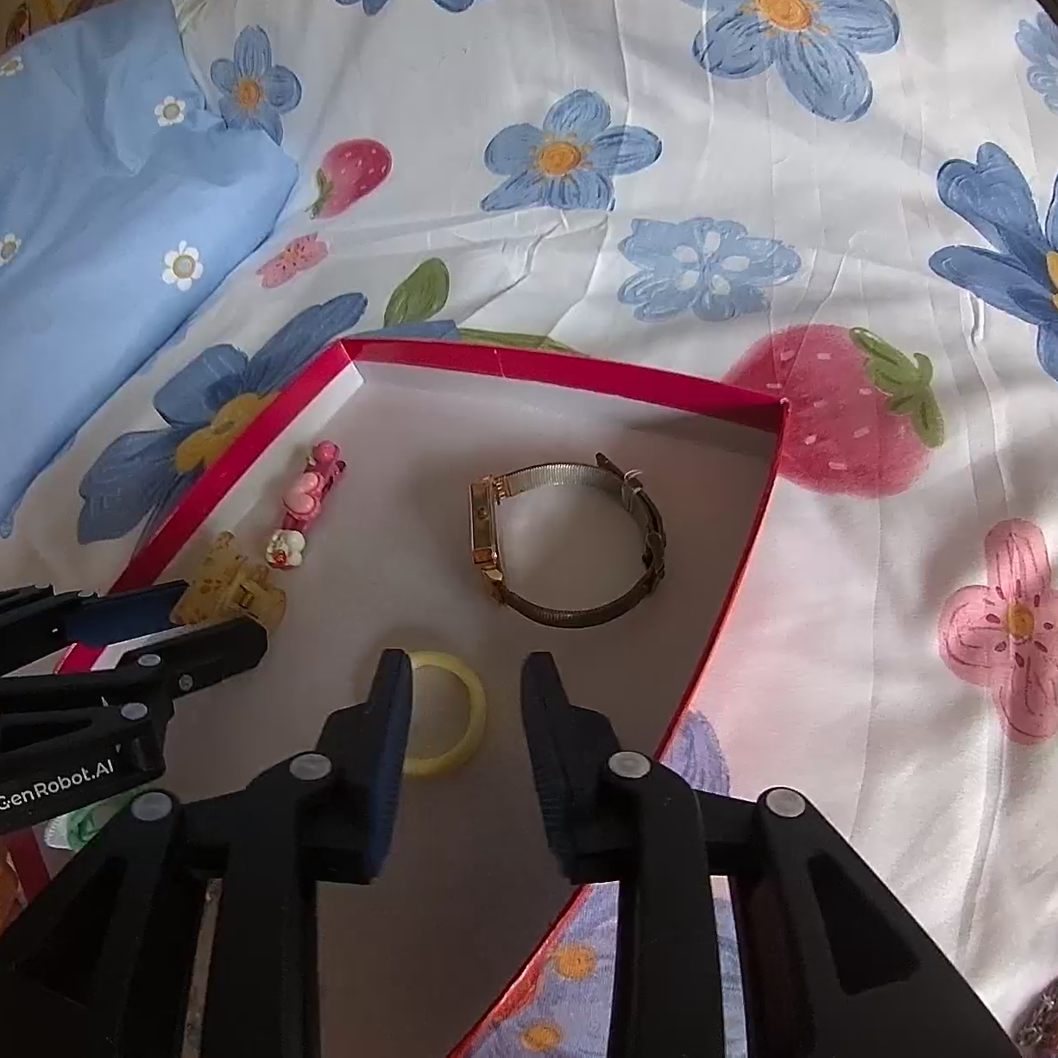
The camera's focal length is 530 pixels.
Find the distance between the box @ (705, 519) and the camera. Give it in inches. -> 5.9 inches
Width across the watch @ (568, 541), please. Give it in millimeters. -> 58 millimeters
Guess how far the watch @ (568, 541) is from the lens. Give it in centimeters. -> 16.7 centimeters
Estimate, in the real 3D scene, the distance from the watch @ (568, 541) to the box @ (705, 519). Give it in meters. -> 0.044 meters
